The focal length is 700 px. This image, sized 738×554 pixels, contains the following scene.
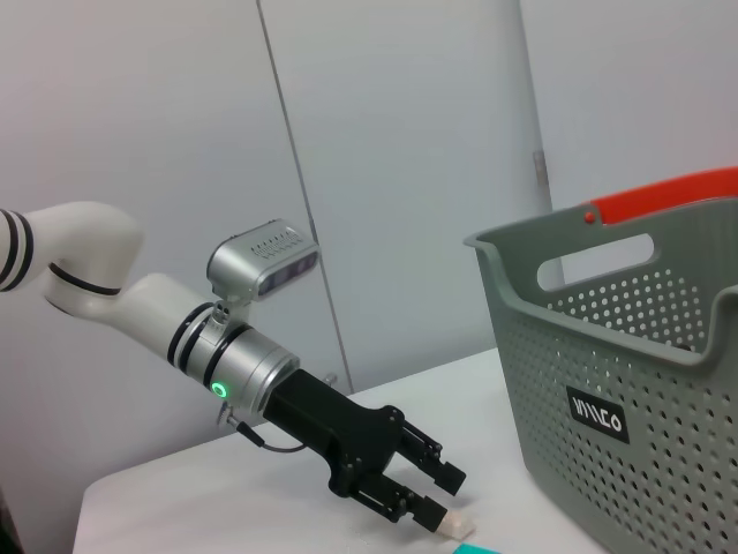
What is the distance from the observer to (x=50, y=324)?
2.542 feet

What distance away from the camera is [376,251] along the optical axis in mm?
869

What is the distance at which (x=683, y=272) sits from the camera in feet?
1.97

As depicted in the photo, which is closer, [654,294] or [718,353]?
[718,353]

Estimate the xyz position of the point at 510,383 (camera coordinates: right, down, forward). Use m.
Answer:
(0.101, 0.079, 0.528)

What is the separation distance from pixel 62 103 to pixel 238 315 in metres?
0.38

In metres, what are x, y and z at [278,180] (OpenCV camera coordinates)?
(-0.115, -0.116, 0.824)

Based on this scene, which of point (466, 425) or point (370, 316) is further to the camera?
point (370, 316)

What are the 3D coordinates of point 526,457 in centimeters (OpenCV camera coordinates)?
(11.7, 13.9, 54.6)

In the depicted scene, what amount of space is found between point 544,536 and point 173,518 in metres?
0.34

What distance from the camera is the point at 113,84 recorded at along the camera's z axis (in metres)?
0.76

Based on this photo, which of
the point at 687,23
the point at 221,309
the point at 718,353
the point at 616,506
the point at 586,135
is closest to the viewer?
the point at 718,353

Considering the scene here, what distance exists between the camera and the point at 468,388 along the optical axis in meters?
0.78

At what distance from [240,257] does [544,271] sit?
0.53 meters

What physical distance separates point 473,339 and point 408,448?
1.356 feet

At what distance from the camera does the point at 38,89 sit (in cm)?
74.4

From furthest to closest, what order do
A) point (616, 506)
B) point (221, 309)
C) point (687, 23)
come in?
1. point (687, 23)
2. point (221, 309)
3. point (616, 506)

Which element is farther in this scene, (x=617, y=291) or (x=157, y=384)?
(x=157, y=384)

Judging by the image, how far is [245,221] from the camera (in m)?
0.82

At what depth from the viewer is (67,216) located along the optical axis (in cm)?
51.3

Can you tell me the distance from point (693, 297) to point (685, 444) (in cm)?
30.1

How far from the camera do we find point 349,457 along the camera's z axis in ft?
1.62

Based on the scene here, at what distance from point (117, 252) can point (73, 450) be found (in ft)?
1.23
